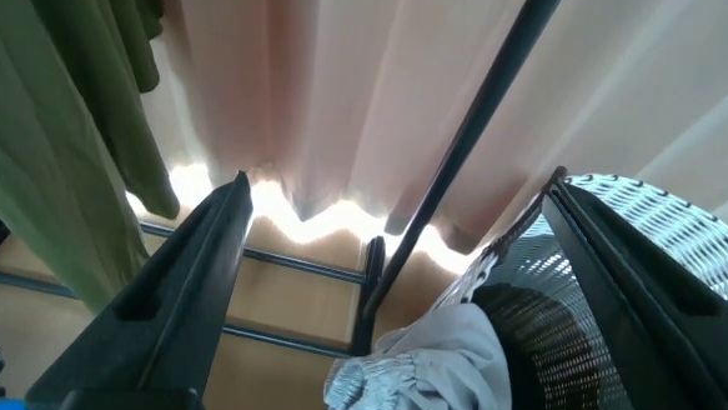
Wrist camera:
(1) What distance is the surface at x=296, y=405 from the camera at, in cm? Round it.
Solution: Around 69 cm.
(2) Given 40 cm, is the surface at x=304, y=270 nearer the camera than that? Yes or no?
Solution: No
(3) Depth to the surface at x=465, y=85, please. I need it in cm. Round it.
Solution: I'd estimate 63 cm.
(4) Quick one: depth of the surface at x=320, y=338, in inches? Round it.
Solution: Depth: 30 in.
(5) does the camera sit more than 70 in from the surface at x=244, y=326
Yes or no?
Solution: No
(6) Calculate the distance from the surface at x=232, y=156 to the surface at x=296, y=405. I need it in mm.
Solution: I get 467 mm.
